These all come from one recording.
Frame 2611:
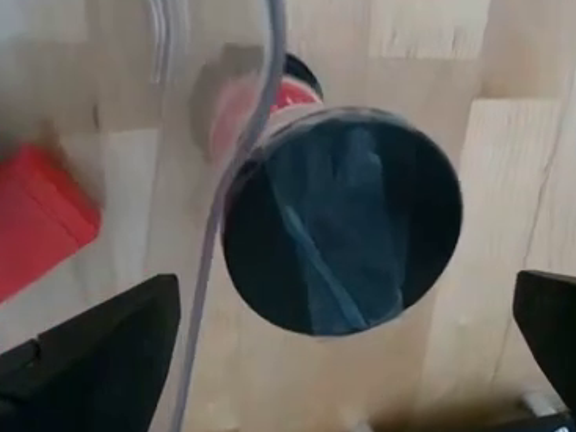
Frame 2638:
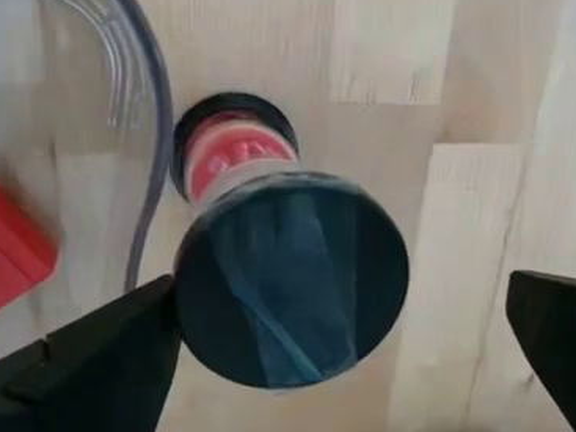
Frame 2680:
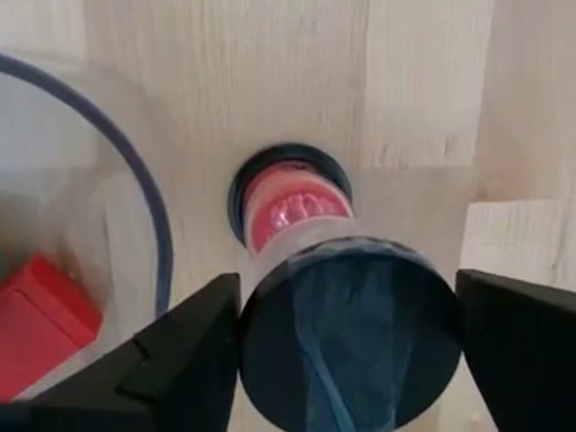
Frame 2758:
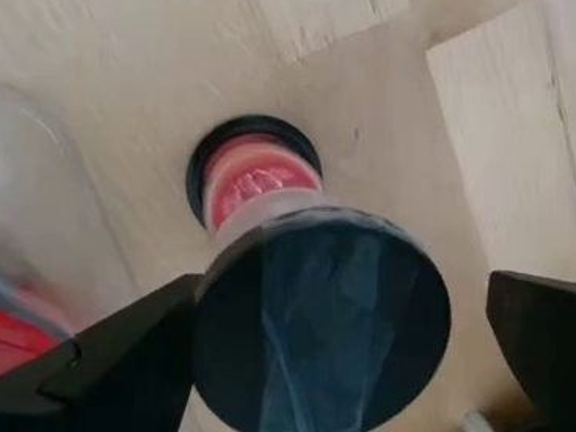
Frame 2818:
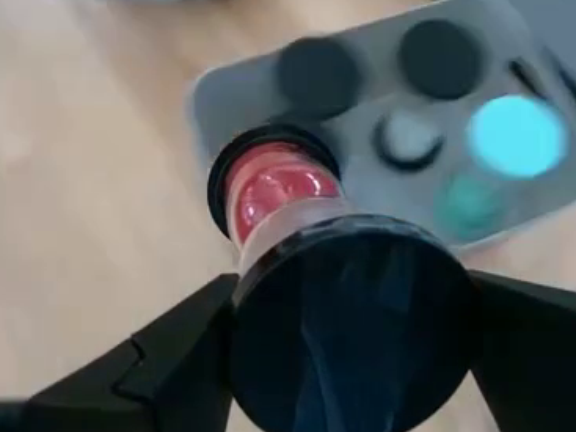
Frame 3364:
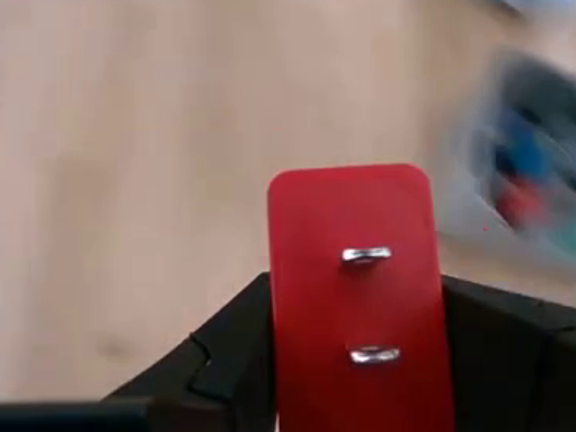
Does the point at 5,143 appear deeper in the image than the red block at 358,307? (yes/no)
Yes

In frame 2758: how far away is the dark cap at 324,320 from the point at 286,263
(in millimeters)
~12 mm

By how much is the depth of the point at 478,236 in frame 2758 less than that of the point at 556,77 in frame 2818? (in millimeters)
73 mm

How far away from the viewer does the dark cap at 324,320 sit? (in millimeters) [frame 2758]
~87 mm

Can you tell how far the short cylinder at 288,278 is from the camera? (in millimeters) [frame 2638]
~96 mm

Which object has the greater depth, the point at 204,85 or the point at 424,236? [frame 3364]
The point at 204,85

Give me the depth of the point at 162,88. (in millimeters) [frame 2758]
~164 mm

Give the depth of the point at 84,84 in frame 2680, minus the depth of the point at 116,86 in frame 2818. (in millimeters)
-200 mm

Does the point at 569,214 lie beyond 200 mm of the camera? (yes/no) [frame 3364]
Yes

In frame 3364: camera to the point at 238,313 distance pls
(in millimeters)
~83 mm

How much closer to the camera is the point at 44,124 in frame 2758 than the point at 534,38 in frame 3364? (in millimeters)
335 mm

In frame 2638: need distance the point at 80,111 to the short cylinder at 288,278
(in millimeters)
~112 mm

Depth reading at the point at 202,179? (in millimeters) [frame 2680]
~188 mm

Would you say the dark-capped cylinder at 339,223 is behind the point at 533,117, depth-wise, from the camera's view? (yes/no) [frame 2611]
No

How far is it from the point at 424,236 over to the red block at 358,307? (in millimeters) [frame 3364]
~16 mm

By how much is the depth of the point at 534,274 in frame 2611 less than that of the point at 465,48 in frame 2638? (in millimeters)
91 mm

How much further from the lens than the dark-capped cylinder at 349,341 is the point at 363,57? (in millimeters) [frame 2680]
~85 mm

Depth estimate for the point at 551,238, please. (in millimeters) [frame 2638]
~237 mm

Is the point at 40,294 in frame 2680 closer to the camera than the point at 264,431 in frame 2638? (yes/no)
Yes

